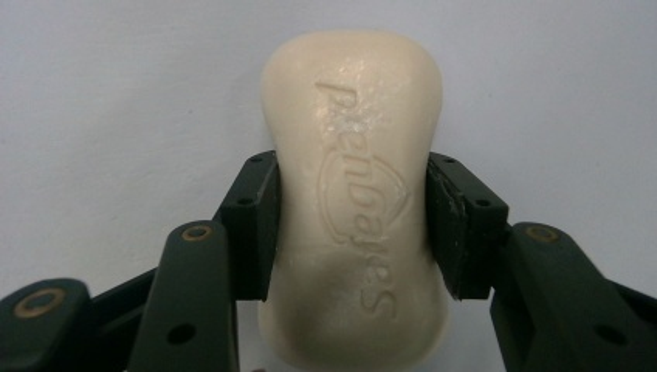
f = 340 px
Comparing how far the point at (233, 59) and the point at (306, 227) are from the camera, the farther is the point at (233, 59).
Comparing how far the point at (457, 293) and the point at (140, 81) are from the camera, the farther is the point at (140, 81).
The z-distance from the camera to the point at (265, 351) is 0.098 m.
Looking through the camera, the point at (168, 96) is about 0.114 m away.
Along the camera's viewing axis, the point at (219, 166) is 0.113 m out.
